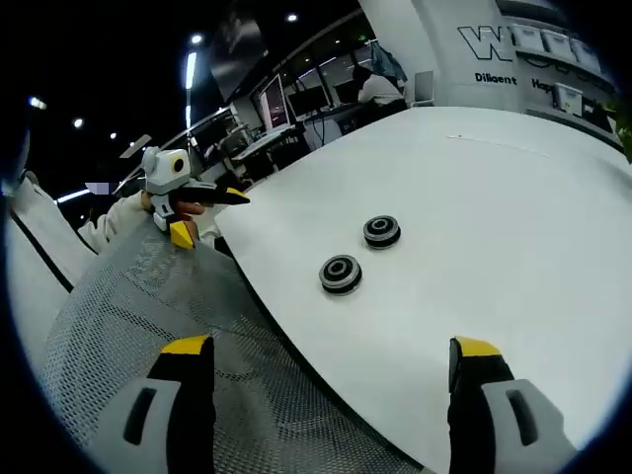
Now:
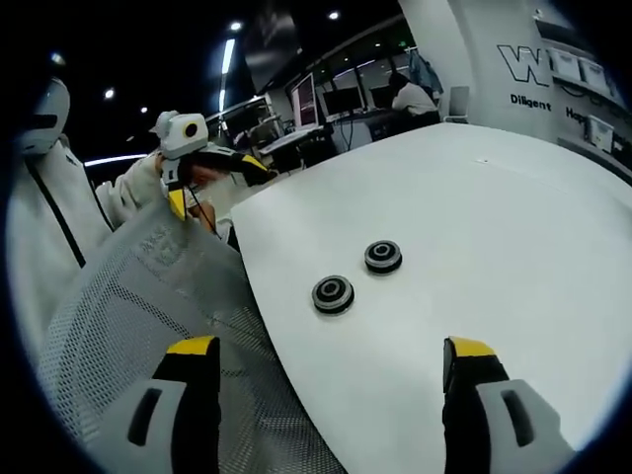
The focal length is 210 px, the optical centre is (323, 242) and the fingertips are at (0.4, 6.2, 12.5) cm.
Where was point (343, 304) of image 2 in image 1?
[351, 281]
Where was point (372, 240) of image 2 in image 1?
[369, 218]
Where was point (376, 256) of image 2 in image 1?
[375, 230]
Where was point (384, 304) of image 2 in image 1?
[388, 279]
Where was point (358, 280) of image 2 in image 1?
[361, 257]
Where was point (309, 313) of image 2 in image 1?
[318, 295]
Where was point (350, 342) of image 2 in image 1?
[360, 321]
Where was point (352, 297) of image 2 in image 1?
[359, 274]
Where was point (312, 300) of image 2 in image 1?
[320, 281]
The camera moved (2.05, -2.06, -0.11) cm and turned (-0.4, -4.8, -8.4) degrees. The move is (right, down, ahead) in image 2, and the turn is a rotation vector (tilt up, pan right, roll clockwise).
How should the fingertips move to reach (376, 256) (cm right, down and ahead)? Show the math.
Same point in image 1: (375, 230)
Lens distortion: small
Corrected for the turn = (375, 230) rotated by (0.4, 4.8, 8.4) degrees = (395, 237)
Parallax in x = 395 − 376 = 19 px
Pixels from centre = 395 − 323 = 72 px
Depth = (focal length × move right − pixels from centre × move ahead) / parallax = (210 × 2.05 − 72 × (-0.11)) / 19 = (430.5 − (-7.92)) / 19 = 438.42 / 19 = 23.1 cm
Right of the camera = (x − centre x) × depth / focal length = (376 − 323) × 23.1 / 210 = 5.8 cm
Down from the camera = (y − centre y) × depth / focal length = (256 − 242) × 23.1 / 210 = 1.5 cm
From the fingertips = (right, down, depth) − fingertips = (5.8, 1.5, 23.1) − (0.4, 6.2, 12.5) = (5.4, -4.7, 10.6) cm
Between the fingers? no
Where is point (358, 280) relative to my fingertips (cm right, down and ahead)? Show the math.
Same point in image 1: (361, 257)
Lens distortion: small
Corrected for the turn = (361, 257) rotated by (0.4, 4.8, 8.4) degrees = (377, 263)
Parallax in x = 377 − 358 = 19 px
Pixels from centre = 377 − 323 = 54 px
Depth = (focal length × move right − pixels from centre × move ahead) / parallax = (210 × 2.05 − 54 × (-0.11)) / 19 = (430.5 − (-5.94)) / 19 = 436.44 / 19 = 23.0 cm
Right of the camera ≈ 3.9 cm
Down from the camera ≈ 4.3 cm
From the fingertips = (right, down, depth) − fingertips = (3.9, 4.3, 23.0) − (0.4, 6.2, 12.5) = (3.5, -1.9, 10.5) cm
Between the fingers? no
